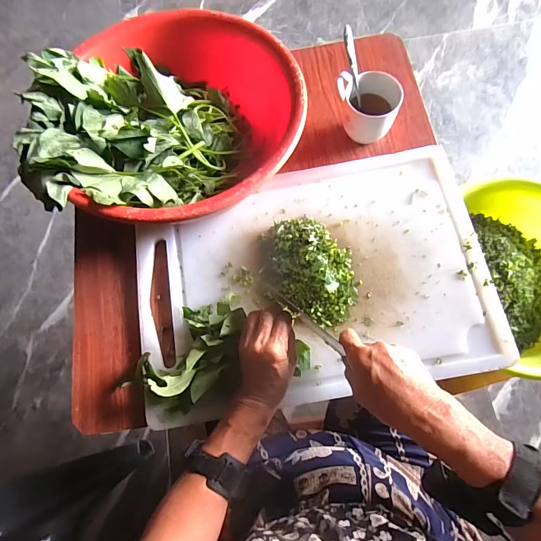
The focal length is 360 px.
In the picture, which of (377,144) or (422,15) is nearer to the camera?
(377,144)

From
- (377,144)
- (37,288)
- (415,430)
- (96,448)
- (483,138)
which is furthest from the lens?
(483,138)

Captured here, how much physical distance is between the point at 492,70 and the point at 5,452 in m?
1.85

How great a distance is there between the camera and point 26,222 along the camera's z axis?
104.0cm

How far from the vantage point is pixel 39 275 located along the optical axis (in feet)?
3.28

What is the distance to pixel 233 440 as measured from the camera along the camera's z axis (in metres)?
0.41

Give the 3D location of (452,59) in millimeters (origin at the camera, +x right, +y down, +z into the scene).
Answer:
(634, -735, 1265)

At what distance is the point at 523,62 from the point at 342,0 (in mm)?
677

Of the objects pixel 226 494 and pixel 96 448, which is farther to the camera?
pixel 96 448

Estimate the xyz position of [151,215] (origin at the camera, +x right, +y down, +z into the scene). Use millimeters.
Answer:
(-135, -62, 413)

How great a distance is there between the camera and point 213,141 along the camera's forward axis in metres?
0.50

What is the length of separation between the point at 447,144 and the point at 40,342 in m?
1.33

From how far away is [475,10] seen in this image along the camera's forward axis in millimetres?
1315

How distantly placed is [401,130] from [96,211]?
1.576 feet

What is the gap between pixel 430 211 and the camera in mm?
539

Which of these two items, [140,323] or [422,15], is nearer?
[140,323]

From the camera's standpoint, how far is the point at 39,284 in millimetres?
995

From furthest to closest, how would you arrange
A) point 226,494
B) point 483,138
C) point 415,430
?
point 483,138 → point 226,494 → point 415,430

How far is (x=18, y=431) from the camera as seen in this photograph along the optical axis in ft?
2.92

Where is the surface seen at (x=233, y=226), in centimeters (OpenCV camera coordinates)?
(-5.5, -6.6, 54.3)

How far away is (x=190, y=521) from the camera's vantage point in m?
0.35

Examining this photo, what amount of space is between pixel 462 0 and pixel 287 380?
1.59 metres
